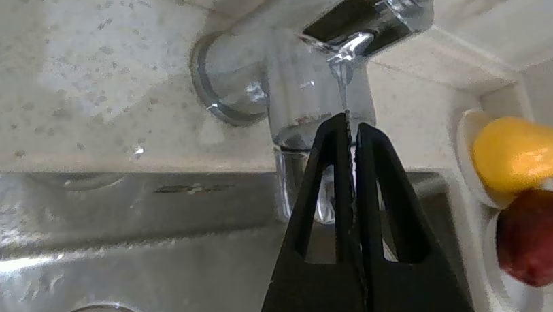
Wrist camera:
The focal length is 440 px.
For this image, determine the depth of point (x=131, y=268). approximately 40.5 cm
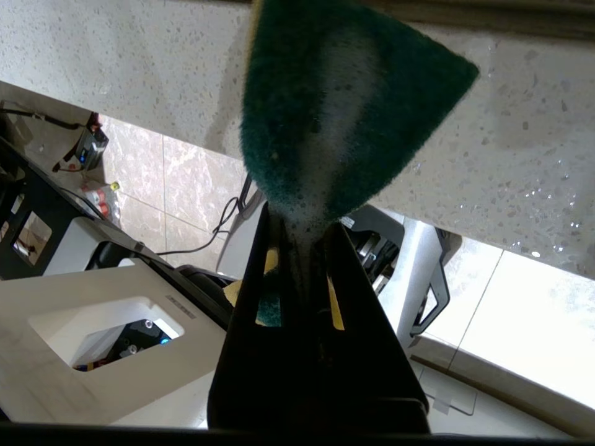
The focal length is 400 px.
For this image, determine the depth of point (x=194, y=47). approximately 26.6 cm
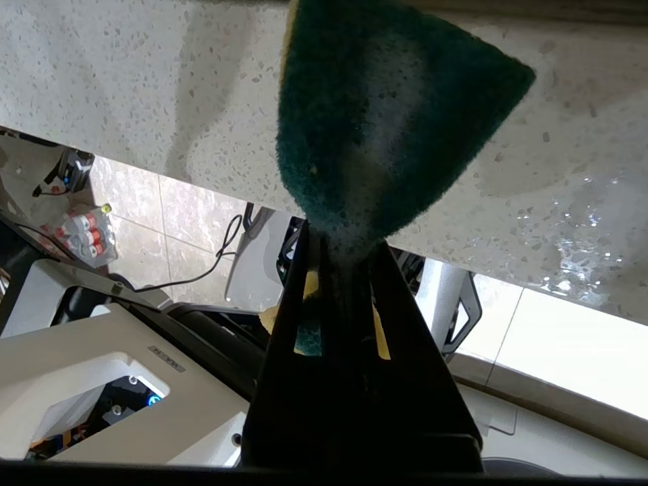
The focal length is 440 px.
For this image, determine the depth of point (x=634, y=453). approximately 115.0 cm
